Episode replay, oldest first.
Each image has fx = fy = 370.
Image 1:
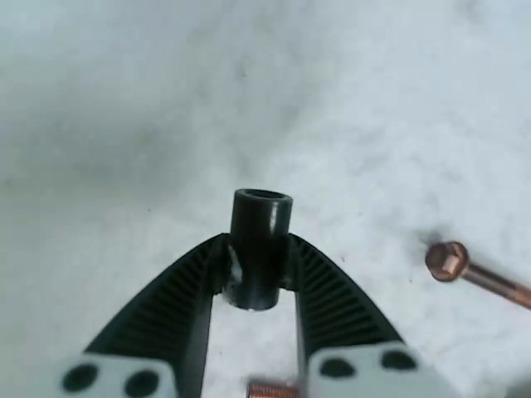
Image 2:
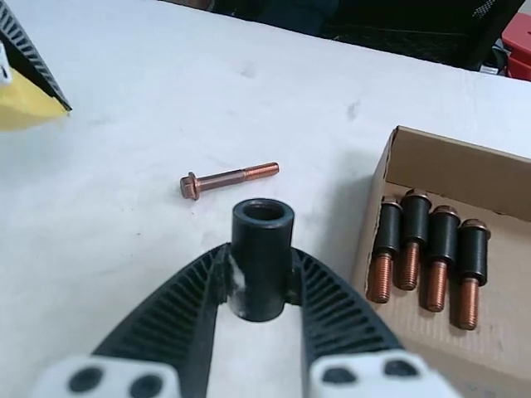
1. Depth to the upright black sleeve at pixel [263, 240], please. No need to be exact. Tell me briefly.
Estimated at 12 centimeters.
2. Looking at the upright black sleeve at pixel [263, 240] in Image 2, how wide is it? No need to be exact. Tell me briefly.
Looks like 2 centimeters.
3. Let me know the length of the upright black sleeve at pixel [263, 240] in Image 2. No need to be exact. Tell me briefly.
Somewhere around 4 centimeters.
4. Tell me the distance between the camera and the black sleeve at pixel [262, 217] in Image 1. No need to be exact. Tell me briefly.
About 12 centimeters from the camera.
